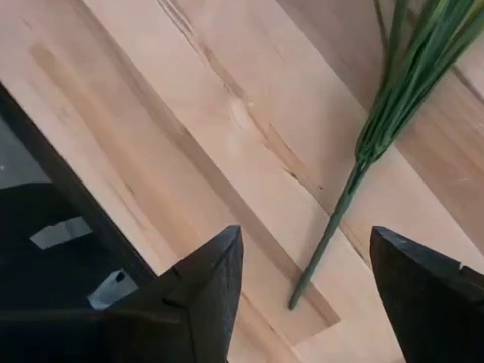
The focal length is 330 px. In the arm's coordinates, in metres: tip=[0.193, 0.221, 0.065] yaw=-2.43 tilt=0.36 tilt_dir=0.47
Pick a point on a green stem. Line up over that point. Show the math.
Green stem: pixel (360, 167)
Where the gripper would land: (346, 182)
Error right in the picture ≈ 0.007 m
Error up in the picture ≈ 0.010 m
Picture right, in the arm's axes = (cos(yaw), sin(yaw)) = (cos(-2.43), sin(-2.43)) = (-0.757, -0.653)
Picture up, in the arm's axes = (-sin(yaw), cos(yaw)) = (0.653, -0.757)
Move = error right · picture right + error up · picture up = 0.007 · (-0.757, -0.653) + 0.010 · (0.653, -0.757) = (0.001, -0.012) m
Goal = tip + move = (0.193, 0.221) + (0.001, -0.012) = (0.194, 0.209) m
Length of the move = √(0.001² + (-0.012)²) = 0.012 m
Lined up already (within 0.02 m)? 0.012 < 0.02, so yes
